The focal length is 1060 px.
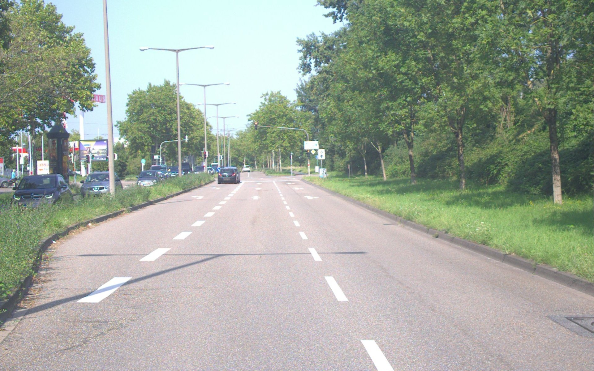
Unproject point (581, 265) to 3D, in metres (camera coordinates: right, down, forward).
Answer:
(3.90, 1.13, 14.44)

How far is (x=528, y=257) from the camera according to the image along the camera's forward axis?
17135mm

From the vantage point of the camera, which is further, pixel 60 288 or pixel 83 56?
pixel 83 56

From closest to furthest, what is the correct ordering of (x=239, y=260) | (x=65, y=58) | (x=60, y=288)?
(x=60, y=288), (x=239, y=260), (x=65, y=58)

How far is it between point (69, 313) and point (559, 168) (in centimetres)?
2736

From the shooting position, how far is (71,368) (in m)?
8.22

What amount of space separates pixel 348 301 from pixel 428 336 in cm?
271

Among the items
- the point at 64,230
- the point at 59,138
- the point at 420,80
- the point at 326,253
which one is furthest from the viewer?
the point at 59,138

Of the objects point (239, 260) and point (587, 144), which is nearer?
point (239, 260)

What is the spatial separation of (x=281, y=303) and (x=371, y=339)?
2.82 metres

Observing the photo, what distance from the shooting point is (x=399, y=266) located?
17351mm

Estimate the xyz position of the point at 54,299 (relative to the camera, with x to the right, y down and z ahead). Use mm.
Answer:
(-2899, 1407, 12774)

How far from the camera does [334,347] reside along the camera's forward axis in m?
9.23

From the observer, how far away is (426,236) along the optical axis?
25.6 meters

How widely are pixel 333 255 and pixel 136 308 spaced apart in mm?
7926

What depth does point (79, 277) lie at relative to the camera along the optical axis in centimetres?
1532

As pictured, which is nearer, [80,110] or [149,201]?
[149,201]

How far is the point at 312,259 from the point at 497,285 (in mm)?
4967

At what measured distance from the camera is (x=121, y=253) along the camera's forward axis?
20.0 meters

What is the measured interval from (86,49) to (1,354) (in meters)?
62.4

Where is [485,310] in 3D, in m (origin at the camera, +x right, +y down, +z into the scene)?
(2.11, 1.42, 11.75)

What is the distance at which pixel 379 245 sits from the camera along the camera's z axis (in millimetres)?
22188

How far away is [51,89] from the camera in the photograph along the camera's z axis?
6754cm
